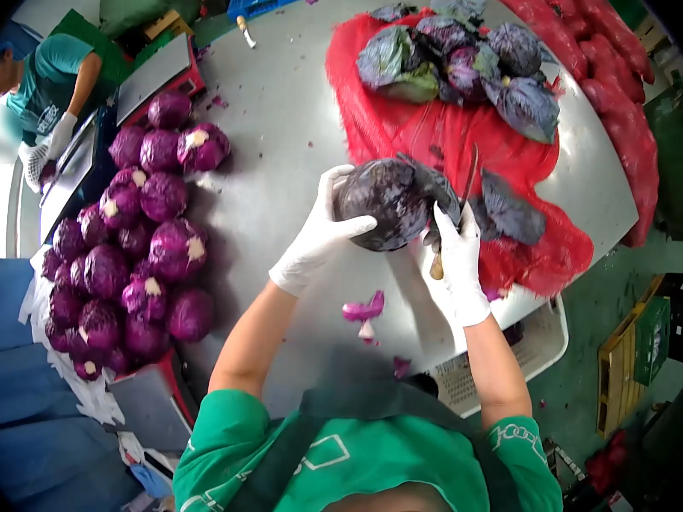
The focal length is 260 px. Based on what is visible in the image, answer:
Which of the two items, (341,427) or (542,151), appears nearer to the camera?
(341,427)

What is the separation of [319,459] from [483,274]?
37.0cm

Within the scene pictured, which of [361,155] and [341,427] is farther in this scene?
[361,155]

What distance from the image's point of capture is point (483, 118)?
0.450m

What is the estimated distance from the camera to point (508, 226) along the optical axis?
0.439m

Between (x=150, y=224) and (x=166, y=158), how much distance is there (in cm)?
14.8

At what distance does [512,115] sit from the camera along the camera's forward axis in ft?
1.285

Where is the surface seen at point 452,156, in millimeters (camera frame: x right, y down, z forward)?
(223, -200, 469)

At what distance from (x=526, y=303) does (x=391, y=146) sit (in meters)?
0.430

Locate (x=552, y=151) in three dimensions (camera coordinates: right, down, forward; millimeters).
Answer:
(466, -230, 406)

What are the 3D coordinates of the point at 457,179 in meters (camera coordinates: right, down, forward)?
(0.227, -0.149, 0.465)

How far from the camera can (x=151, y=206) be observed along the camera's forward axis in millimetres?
419

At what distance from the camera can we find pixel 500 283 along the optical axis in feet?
1.351

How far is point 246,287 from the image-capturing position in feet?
1.694

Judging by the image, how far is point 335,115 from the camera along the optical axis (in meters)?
0.495

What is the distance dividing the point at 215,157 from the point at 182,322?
1.066ft

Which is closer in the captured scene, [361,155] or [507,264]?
[507,264]

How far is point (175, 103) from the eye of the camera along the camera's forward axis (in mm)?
430

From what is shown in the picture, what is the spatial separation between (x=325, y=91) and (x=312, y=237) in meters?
0.377

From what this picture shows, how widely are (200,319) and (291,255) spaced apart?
256 millimetres

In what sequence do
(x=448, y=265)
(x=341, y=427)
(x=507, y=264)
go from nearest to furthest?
(x=341, y=427) → (x=448, y=265) → (x=507, y=264)

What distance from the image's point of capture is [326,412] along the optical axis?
0.810ft

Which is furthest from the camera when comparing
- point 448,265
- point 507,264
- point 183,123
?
point 183,123
